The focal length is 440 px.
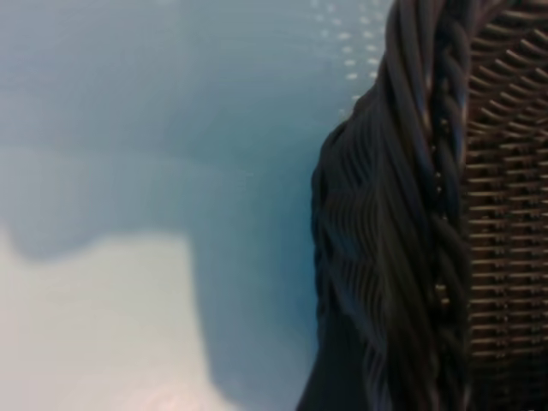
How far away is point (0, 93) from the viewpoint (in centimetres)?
11.1

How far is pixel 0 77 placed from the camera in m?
0.111
